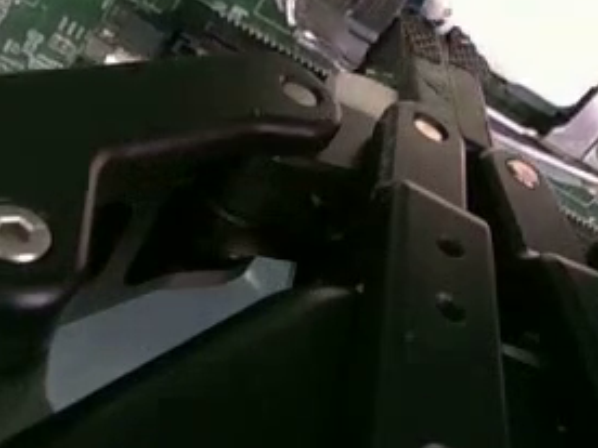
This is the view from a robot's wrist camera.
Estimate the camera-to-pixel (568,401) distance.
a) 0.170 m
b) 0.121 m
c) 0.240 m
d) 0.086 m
d) 0.086 m
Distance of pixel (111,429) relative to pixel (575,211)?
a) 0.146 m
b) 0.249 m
a) 0.146 m
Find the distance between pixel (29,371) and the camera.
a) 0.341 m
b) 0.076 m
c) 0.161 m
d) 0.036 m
b) 0.076 m
